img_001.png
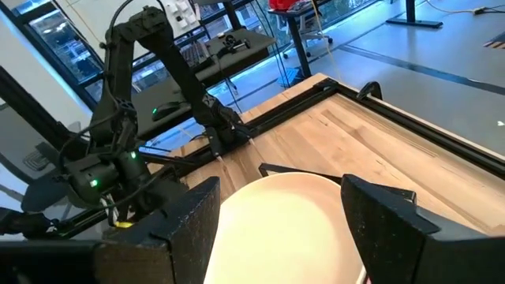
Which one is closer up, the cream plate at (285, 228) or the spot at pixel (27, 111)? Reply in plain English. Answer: The cream plate at (285, 228) is closer.
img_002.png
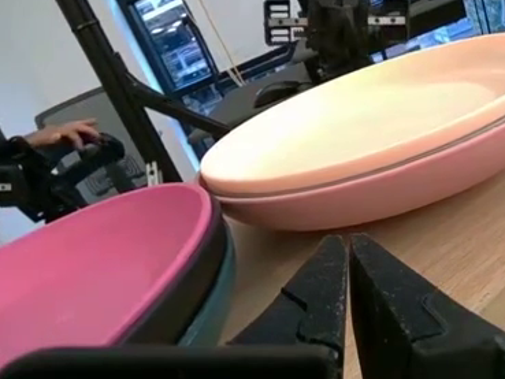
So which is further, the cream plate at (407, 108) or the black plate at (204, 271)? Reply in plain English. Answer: The cream plate is farther.
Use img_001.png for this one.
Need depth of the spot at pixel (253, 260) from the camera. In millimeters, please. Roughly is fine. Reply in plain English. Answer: It's roughly 274 mm from the lens.
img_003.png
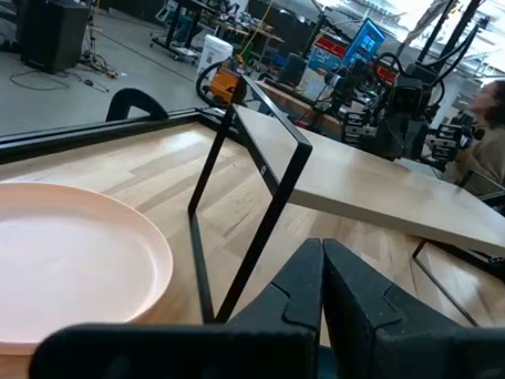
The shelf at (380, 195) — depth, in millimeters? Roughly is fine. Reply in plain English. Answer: The depth is 326 mm.
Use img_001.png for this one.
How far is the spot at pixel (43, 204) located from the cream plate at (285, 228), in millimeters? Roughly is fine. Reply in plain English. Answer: My estimate is 2205 mm.
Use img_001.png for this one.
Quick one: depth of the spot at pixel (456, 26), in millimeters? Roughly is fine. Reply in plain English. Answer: The depth is 2681 mm.
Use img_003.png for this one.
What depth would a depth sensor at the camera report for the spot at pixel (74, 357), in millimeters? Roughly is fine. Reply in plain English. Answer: 36 mm or so.
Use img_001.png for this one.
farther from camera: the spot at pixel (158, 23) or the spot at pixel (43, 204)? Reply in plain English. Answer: The spot at pixel (43, 204), by depth.
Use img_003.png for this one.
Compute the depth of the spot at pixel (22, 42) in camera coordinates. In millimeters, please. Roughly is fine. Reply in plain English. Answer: Roughly 3243 mm.
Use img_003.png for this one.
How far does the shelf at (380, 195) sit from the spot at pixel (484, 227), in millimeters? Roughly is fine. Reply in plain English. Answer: I get 161 mm.
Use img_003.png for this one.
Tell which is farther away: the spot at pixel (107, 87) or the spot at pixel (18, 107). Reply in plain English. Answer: Farther: the spot at pixel (107, 87)
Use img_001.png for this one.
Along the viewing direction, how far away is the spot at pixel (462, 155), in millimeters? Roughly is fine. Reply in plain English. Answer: 469 mm or so.
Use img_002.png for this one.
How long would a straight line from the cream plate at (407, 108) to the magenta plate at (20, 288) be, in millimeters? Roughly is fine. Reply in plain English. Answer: Around 222 mm, point to point.
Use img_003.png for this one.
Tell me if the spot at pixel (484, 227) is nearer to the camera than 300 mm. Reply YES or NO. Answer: NO
